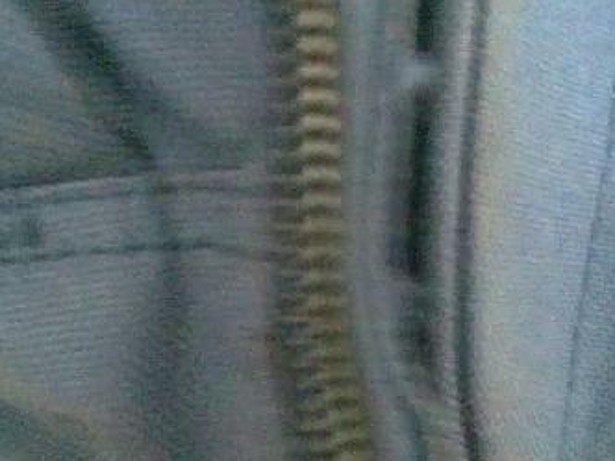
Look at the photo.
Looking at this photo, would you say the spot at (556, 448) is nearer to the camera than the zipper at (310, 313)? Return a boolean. False
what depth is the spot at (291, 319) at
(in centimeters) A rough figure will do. Approximately 7 cm.
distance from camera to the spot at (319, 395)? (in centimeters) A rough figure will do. 7 cm, roughly.
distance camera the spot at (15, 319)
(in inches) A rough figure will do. 3 in.
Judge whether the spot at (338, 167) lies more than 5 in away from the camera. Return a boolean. False
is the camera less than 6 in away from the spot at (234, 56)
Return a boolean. True
